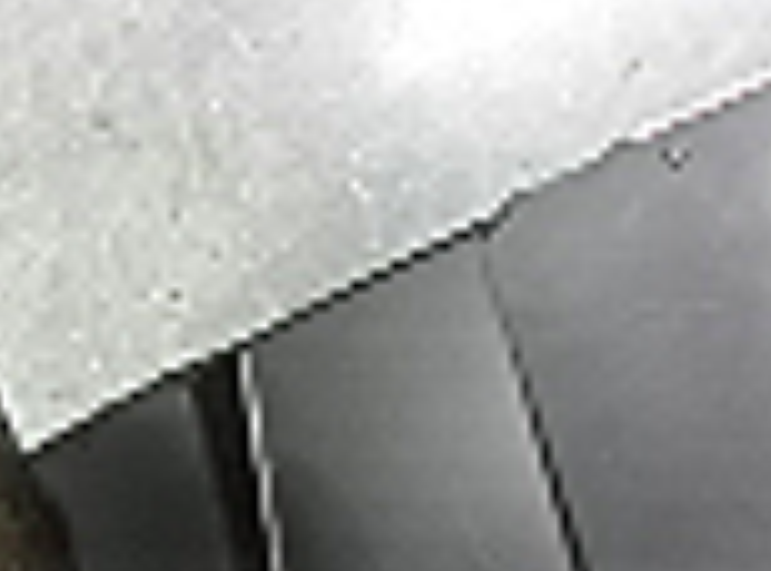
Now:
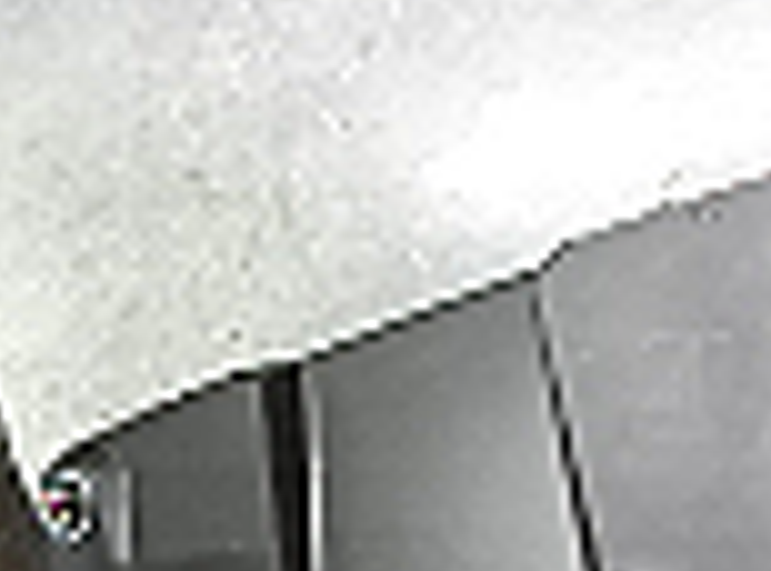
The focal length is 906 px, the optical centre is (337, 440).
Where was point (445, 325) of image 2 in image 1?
[391, 295]
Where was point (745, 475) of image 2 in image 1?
[754, 473]
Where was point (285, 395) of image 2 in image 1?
[222, 394]
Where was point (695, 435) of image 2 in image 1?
[690, 427]
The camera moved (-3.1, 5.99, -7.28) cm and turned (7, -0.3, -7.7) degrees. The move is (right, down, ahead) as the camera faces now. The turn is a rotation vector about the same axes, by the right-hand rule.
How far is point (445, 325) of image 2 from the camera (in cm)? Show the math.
In image 1: (391, 295)
Lens distortion: small
With the camera's turn undone = (391, 295) rotated by (-7, 0.3, 7.7) degrees = (406, 415)
Disparity in y = 415 - 325 = 90 px
Pixels from centre = 415 - 440 = -25 px
Depth = (focal length * move down - pixels from centre * move ahead) / disparity = (906 * 5.99 - (-25) * (-7.28)) / 90 = (5426.94 - 182) / 90 = 5244.94 / 90 = 58.3 cm
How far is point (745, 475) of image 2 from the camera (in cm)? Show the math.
In image 1: (754, 473)
Lens distortion: small
With the camera's turn undone = (754, 473) rotated by (-7, 0.3, 7.7) degrees = (751, 642)
Disparity in y = 642 - 475 = 167 px
Pixels from centre = 642 - 440 = 202 px
Depth = (focal length * move down - pixels from centre * move ahead) / disparity = (906 * 5.99 - 202 * (-7.28)) / 167 = (5426.94 - (-1470.56)) / 167 = 6897.5 / 167 = 41.3 cm
